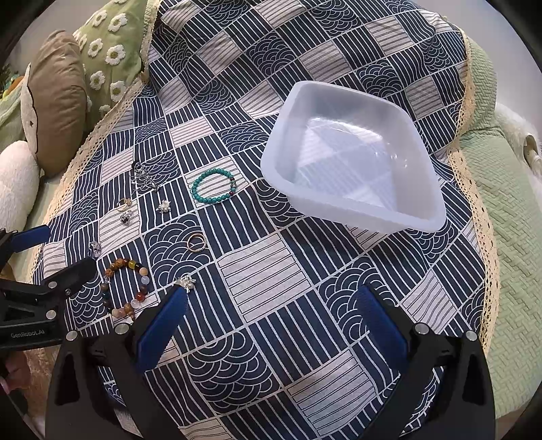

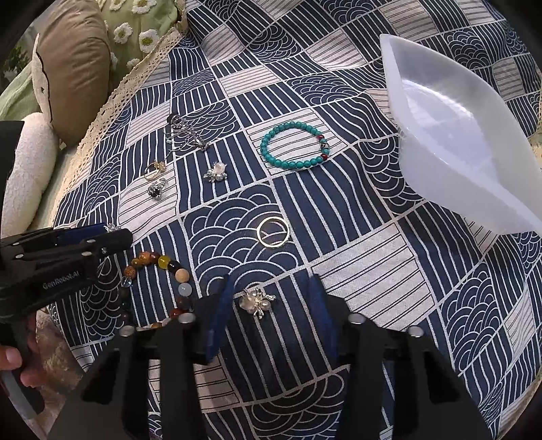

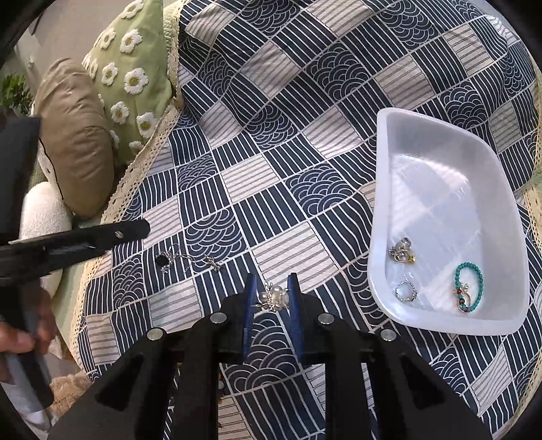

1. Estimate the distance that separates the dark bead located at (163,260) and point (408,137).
0.391 m.
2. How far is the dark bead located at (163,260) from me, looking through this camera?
0.248 m.
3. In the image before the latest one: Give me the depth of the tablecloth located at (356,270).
0.125 m.
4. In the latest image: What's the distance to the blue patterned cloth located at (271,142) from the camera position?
0.329 m.
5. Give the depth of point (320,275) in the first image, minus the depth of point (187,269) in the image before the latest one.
0.066 m.
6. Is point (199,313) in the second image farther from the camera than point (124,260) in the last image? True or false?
False.
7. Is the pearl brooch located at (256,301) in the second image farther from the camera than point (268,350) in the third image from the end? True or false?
False.
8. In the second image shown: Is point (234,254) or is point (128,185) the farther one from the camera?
Point (128,185).
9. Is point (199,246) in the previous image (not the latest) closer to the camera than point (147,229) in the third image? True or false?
True.
